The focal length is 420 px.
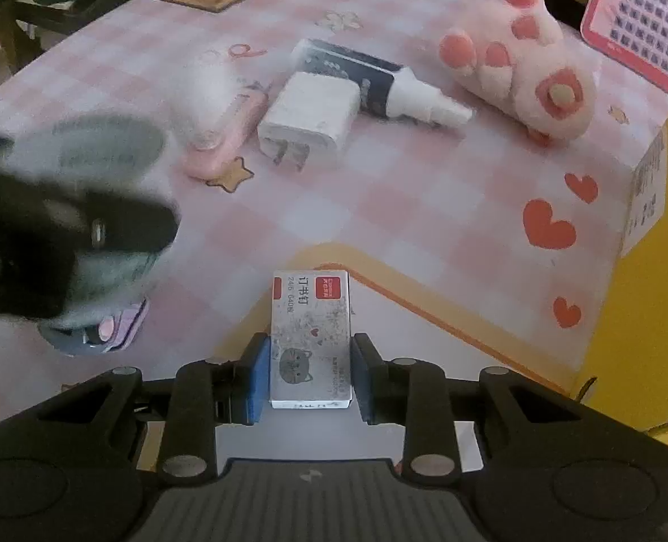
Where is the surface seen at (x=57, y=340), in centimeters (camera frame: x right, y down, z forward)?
(-10.9, 3.0, 14.1)

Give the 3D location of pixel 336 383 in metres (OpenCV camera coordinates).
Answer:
(0.001, 0.038, 0.137)

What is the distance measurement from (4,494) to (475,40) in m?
0.28

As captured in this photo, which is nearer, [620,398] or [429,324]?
[620,398]

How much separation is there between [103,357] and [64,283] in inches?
4.18

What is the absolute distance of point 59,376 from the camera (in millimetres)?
164

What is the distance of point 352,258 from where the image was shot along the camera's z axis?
0.20m

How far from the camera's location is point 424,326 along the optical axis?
0.18m

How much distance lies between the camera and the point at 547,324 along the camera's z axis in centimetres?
18.2

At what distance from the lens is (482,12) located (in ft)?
0.69

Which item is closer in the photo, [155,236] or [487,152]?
[155,236]

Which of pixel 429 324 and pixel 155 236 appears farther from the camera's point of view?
pixel 429 324

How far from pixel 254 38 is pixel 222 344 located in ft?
0.81

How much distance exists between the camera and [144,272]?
0.410 feet

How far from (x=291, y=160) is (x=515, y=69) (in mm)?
141

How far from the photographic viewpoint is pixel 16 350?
0.17 metres

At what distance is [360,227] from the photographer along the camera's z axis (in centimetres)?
20.7

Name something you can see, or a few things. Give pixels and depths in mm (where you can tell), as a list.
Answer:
- toy car (96, 331)
- pink plush paw (520, 65): 204 mm
- spray bottle (373, 85): 225 mm
- pink utility knife (224, 139): 214 mm
- white charger (311, 116): 212 mm
